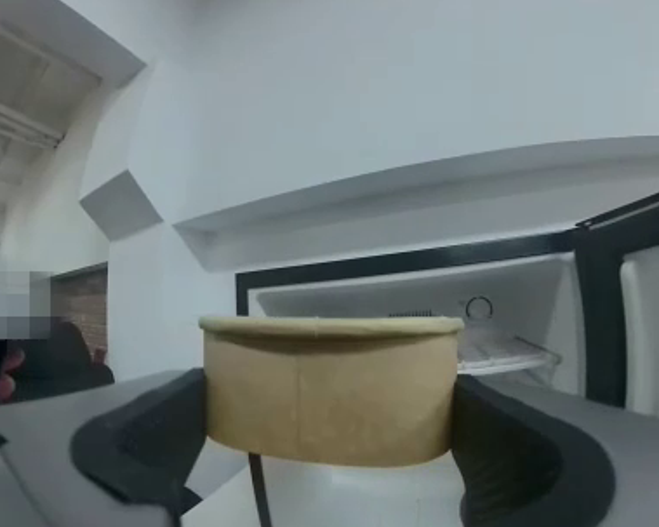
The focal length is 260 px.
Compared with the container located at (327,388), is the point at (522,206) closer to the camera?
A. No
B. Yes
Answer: A.
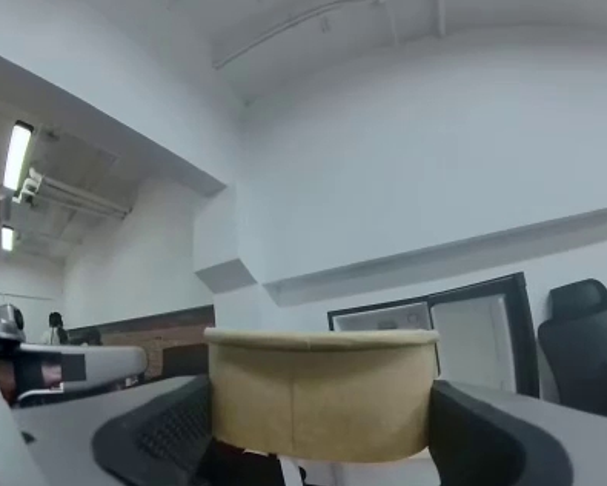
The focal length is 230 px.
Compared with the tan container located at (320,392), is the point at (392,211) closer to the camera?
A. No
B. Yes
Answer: A.
